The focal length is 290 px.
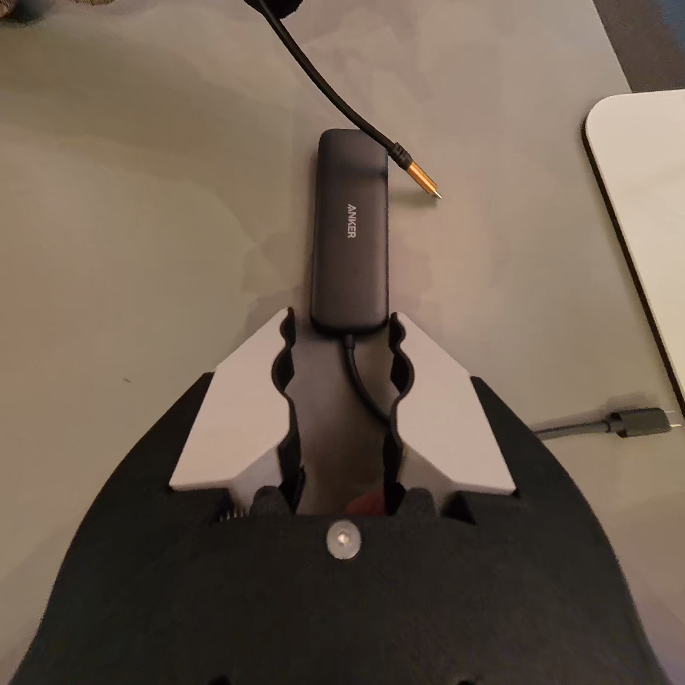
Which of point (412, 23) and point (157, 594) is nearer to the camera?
point (157, 594)

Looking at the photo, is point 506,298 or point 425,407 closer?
point 425,407

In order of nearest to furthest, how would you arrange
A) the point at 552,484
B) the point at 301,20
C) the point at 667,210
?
the point at 552,484
the point at 667,210
the point at 301,20

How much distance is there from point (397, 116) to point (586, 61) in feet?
0.456

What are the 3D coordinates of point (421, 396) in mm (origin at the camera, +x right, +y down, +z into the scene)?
(23, 16, 85)

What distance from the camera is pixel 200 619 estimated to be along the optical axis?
41 millimetres

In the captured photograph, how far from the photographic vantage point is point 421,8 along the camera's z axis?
0.654ft

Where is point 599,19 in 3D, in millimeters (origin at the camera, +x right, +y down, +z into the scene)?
(180, -227, 202)

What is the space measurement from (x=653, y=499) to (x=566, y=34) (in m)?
0.295

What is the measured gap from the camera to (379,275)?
0.147 metres

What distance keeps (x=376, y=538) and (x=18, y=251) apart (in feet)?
0.742

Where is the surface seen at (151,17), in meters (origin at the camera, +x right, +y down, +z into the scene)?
(-0.126, -0.215, 0.191)

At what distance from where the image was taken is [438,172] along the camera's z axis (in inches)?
6.85

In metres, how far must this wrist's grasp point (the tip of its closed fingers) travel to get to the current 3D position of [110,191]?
0.152

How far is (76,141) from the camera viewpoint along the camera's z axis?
170mm

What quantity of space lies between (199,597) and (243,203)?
0.175 meters

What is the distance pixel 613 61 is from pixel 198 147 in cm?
28.1

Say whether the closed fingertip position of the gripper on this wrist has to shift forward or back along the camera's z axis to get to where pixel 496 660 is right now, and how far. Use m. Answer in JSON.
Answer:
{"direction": "back", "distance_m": 0.115}

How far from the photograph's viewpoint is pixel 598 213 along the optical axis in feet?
0.561

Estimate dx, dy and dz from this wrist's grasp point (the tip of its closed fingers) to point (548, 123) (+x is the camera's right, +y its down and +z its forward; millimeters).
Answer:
(131, -125, 31)

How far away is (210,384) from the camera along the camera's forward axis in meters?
0.088

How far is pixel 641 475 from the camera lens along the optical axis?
0.142 metres

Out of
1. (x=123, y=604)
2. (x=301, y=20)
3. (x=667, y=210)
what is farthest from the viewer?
(x=301, y=20)

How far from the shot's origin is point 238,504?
0.065 m

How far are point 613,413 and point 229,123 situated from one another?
0.883ft

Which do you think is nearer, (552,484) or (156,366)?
(552,484)

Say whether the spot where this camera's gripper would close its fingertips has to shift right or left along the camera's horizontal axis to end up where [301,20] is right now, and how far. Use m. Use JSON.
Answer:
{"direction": "left", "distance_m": 0.028}
